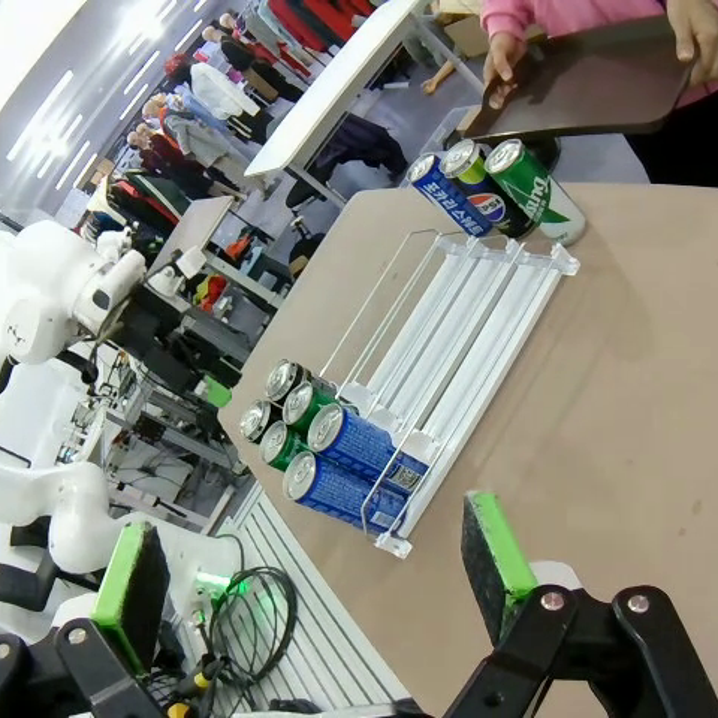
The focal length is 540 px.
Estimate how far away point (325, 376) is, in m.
0.877
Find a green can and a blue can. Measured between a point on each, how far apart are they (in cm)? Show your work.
Green can: pixel (283, 445), depth ≈ 58.2 cm
Blue can: pixel (427, 178), depth ≈ 66.9 cm
Offset across the image ≈ 37.0 cm
Depth offset = 66.9 - 58.2 = 8.7 cm
Distance = √(offset across the image² + depth offset²) = √(37.0² + 8.7²) = 38.0 cm
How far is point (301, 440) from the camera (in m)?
0.597
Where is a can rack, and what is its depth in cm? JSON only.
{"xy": [476, 292], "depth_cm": 67.6}
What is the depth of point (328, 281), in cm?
104.9
